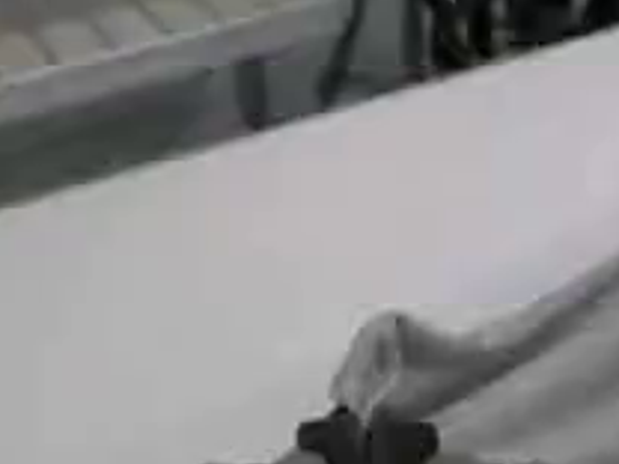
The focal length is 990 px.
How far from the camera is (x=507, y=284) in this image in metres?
0.457

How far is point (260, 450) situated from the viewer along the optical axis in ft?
1.248

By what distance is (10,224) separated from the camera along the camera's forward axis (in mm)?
550

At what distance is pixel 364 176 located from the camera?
55.7 cm

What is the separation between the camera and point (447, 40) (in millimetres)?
1262

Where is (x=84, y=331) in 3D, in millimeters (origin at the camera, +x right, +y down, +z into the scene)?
(-104, 46, 457)

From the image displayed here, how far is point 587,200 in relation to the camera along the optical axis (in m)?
0.512

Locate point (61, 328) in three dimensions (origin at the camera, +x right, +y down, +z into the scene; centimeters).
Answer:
(-11.6, 4.5, 46.1)

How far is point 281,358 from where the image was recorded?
42.6cm

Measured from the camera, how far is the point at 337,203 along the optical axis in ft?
1.760

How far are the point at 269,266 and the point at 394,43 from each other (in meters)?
1.003

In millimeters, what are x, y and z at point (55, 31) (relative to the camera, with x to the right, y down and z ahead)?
(-271, -214, 1037)

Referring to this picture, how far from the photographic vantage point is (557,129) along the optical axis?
585 millimetres
